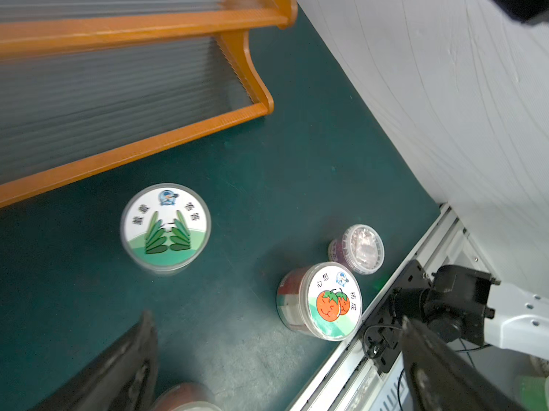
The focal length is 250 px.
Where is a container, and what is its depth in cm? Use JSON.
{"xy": [319, 300], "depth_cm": 29.1}
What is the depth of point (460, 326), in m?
0.315
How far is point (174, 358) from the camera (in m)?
0.285
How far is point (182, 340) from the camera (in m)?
0.294
